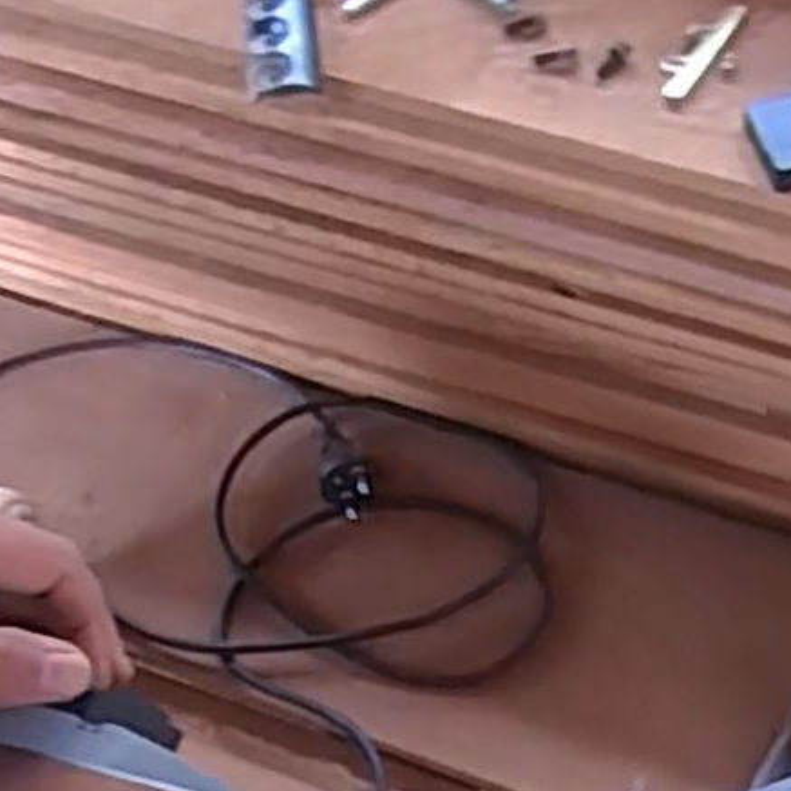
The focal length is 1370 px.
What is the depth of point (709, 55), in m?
0.642
